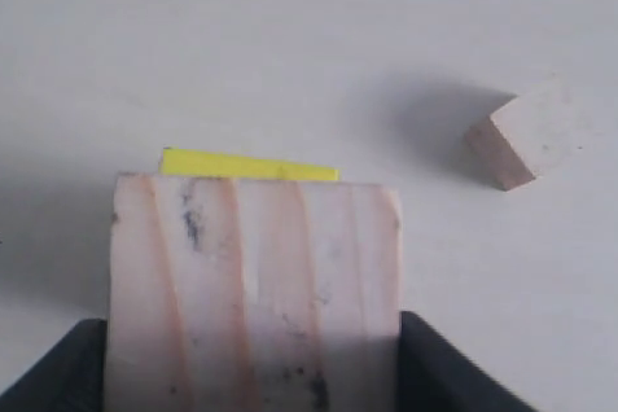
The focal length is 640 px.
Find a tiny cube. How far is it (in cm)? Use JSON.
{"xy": [522, 139], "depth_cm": 31.5}
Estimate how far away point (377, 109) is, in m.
0.36
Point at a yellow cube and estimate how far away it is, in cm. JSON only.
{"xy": [246, 167], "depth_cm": 21.2}
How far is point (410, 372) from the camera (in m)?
0.10
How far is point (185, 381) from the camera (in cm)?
10.2
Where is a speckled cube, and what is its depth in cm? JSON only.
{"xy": [254, 334], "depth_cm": 10.3}
